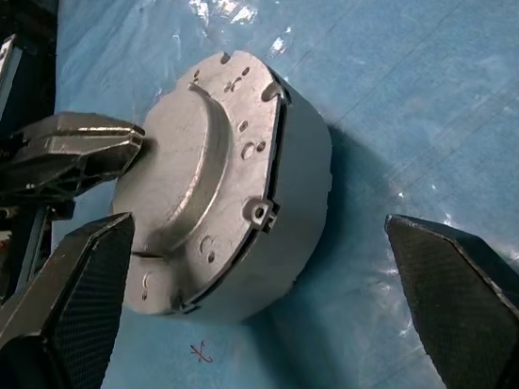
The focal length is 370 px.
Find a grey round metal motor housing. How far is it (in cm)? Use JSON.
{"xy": [224, 190], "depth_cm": 10.3}
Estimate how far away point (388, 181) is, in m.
0.110
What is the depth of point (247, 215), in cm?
9.4
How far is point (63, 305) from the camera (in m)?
0.061
